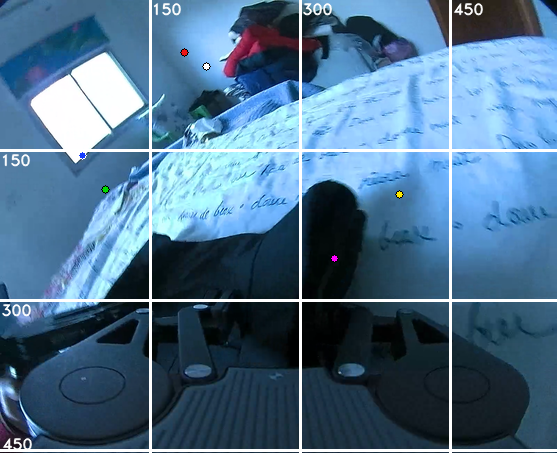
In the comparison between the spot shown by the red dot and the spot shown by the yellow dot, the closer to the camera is the spot shown by the yellow dot.
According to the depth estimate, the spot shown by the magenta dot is 0.11 m from the camera.
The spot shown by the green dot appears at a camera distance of 2.02 m.
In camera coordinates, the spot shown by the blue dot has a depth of 1.88 m.
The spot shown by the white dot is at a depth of 2.34 m.
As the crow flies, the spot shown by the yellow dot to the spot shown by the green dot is 2.55 m.
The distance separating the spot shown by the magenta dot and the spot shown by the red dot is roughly 3.18 m.
